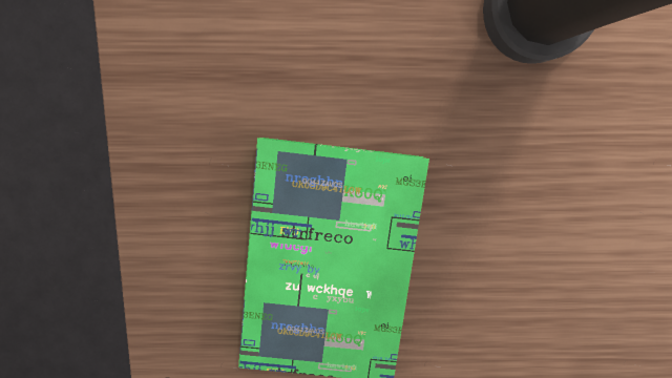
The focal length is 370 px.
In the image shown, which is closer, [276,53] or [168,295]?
[276,53]

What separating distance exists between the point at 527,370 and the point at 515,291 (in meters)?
0.086

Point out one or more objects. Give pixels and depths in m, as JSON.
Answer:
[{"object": "book", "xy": [329, 258], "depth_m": 0.321}]

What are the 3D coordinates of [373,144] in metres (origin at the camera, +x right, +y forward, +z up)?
(0.033, 0.326, 0.039)

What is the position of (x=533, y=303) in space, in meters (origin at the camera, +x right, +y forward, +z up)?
(0.190, 0.354, -0.110)

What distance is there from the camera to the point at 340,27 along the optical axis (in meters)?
0.309

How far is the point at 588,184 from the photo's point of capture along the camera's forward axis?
335 mm

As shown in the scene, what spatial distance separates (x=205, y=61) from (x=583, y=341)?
1.444 feet

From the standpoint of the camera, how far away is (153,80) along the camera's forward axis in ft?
1.029

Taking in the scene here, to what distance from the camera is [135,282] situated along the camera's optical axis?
344 millimetres

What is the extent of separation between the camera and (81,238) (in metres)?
1.227

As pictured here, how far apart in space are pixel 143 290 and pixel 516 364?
368 mm

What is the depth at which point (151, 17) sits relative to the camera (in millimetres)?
305

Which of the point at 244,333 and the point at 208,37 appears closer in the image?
the point at 208,37

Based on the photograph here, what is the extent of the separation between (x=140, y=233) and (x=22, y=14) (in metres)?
1.223

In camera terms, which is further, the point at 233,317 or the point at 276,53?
the point at 233,317

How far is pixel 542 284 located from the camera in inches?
13.82

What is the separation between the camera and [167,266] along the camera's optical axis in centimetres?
34.2
